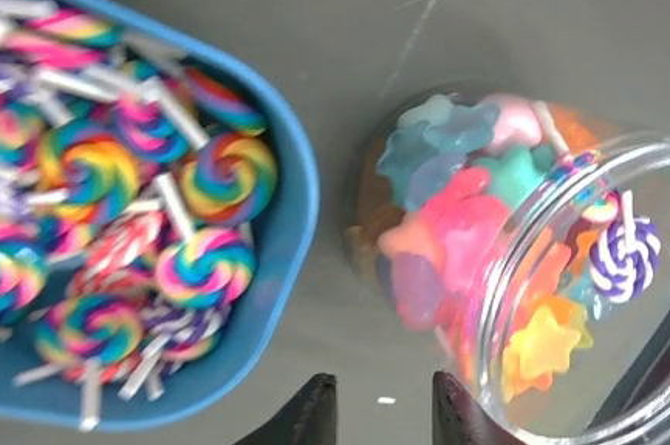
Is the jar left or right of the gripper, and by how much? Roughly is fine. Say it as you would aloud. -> six centimetres to the right
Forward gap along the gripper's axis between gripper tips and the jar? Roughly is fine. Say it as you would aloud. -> four centimetres
